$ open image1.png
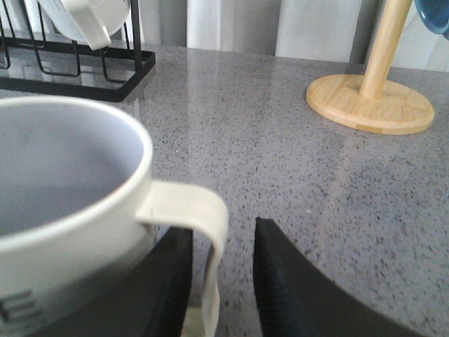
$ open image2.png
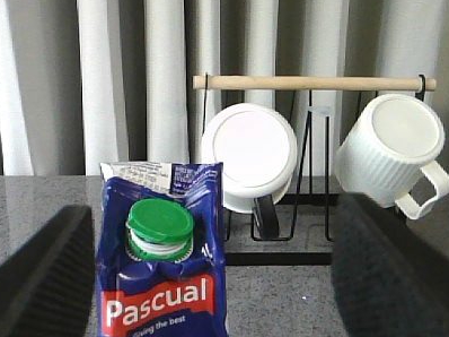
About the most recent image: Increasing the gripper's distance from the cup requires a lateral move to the left.
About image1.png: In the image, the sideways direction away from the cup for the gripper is right.
